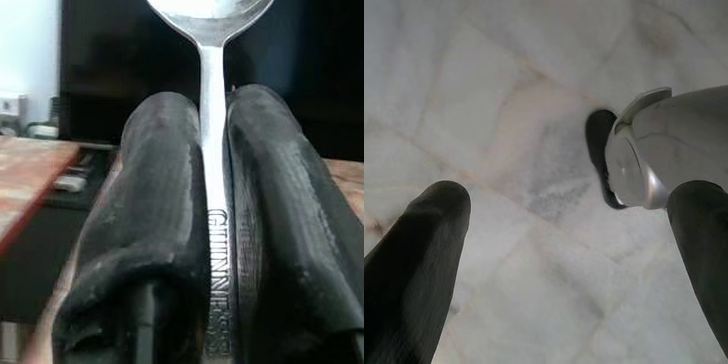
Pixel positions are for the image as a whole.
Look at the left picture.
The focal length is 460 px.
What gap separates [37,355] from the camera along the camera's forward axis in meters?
0.308

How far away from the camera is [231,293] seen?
0.074 m

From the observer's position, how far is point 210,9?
11.3 centimetres

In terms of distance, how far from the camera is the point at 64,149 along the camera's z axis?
2.686 feet

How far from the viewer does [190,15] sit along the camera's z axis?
11.4 centimetres

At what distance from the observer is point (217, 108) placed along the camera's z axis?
0.321ft

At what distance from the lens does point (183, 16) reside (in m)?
0.114
